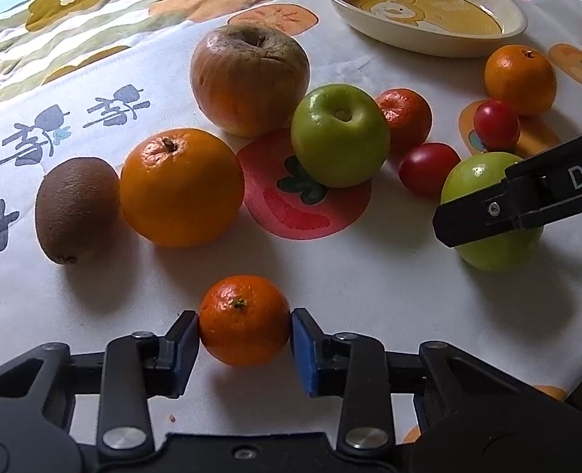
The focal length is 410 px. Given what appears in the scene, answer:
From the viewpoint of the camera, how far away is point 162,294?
188 mm

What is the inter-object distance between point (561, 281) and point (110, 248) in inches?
9.55

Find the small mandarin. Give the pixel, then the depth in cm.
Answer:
(245,320), 14.1 cm

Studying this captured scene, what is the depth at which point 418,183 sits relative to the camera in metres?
0.21

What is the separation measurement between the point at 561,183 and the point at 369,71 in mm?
223

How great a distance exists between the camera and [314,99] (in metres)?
0.20

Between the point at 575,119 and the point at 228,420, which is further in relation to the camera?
the point at 575,119

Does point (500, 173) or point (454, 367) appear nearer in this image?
point (454, 367)

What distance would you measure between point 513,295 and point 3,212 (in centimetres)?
30.4

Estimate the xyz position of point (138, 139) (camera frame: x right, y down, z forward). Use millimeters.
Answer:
(-100, -64, 253)

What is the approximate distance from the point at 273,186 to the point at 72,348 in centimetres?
13.6

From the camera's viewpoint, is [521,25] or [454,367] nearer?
[454,367]

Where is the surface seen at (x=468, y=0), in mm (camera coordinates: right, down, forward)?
(201, -252, 363)

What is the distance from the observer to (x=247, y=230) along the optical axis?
20.8 centimetres

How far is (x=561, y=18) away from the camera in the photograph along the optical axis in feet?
1.16

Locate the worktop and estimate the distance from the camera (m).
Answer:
(363,286), 0.189 m

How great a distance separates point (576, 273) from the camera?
0.19 m

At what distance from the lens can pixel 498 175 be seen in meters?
0.16

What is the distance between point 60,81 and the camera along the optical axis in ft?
1.01
